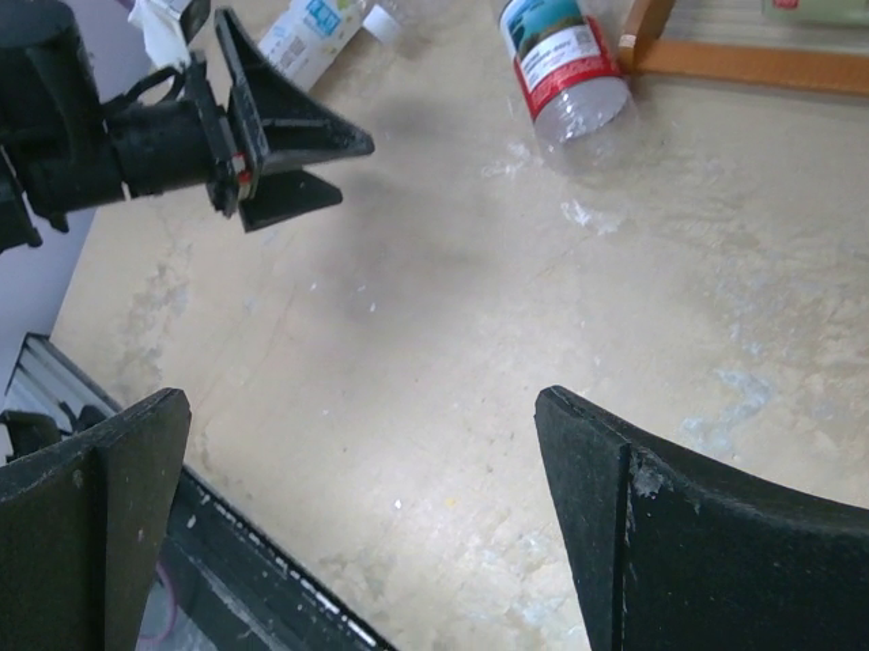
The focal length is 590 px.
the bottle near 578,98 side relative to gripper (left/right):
Right
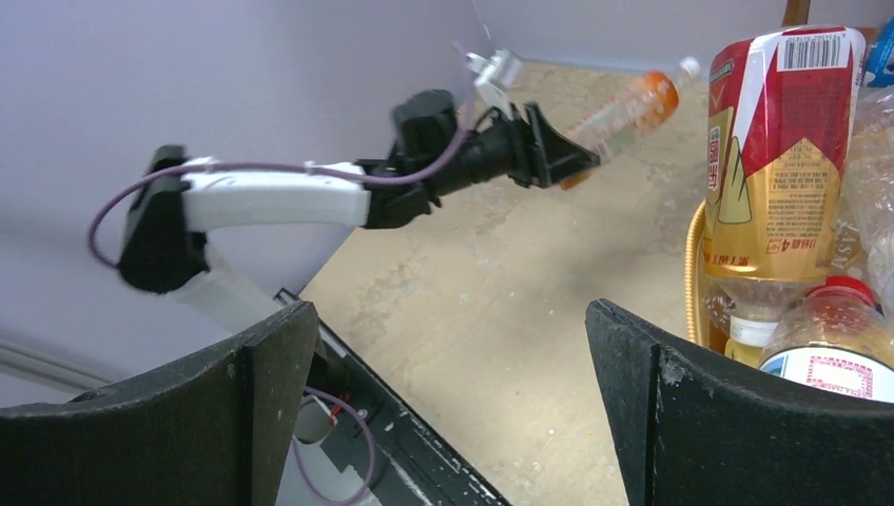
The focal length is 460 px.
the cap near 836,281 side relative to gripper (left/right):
Right
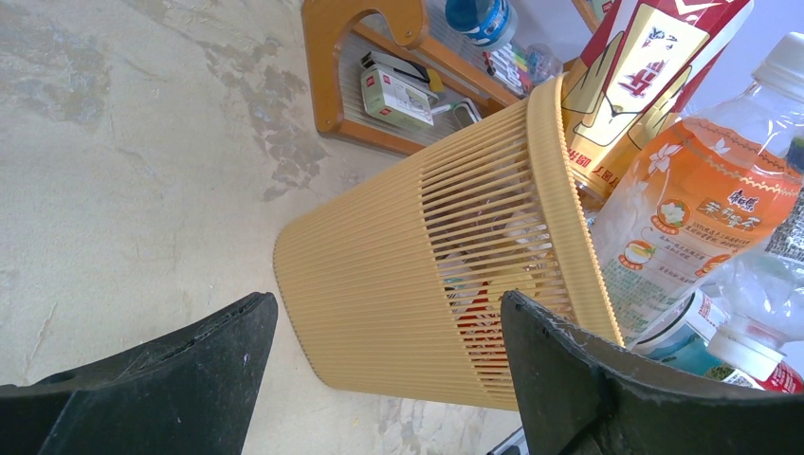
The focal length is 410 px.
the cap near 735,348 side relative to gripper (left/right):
Right
